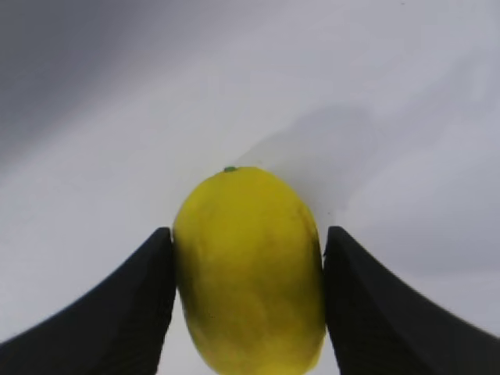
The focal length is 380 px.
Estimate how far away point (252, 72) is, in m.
0.153
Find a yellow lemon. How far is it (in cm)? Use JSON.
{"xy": [247, 244], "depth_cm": 10.5}
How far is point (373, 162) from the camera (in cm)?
15.6
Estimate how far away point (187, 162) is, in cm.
15.4
